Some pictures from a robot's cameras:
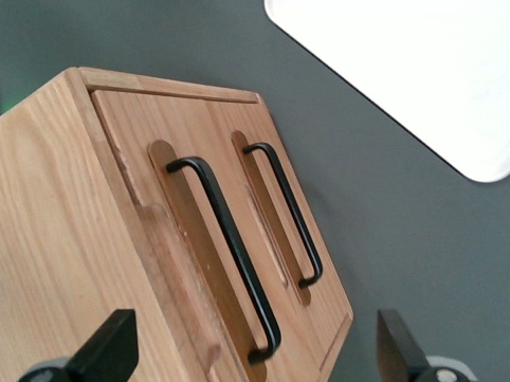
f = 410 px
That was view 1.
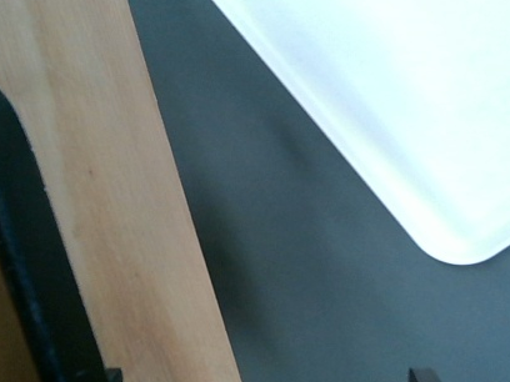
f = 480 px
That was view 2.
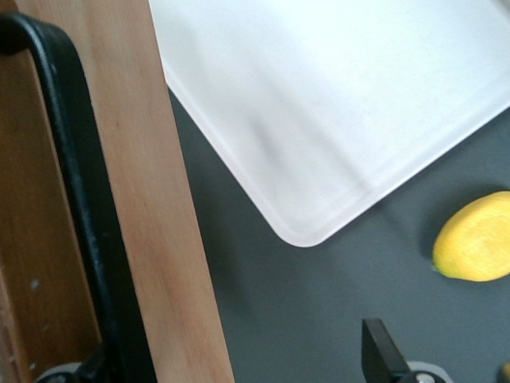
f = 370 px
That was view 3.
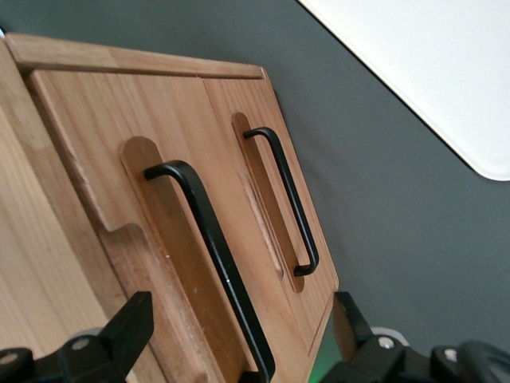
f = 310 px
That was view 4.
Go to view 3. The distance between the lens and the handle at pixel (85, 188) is 11 centimeters.
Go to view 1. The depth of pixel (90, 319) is 30 centimeters.
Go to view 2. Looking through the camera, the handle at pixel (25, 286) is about 10 centimeters away.
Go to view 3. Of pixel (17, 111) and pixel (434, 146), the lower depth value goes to pixel (17, 111).
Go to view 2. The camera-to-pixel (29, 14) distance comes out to 17 centimeters.
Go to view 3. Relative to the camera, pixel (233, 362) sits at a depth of 42 centimeters.
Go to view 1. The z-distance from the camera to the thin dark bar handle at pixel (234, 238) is 31 centimeters.
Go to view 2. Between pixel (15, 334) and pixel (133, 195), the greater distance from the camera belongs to pixel (133, 195).
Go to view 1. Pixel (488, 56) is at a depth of 45 centimeters.
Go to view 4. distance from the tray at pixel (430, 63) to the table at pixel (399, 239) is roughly 22 centimeters
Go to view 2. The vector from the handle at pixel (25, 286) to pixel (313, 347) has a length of 32 centimeters.
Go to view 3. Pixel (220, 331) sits 21 centimeters from the camera.
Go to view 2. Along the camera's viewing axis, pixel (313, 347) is 39 centimeters out.
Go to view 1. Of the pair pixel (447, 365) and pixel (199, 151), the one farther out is pixel (199, 151).
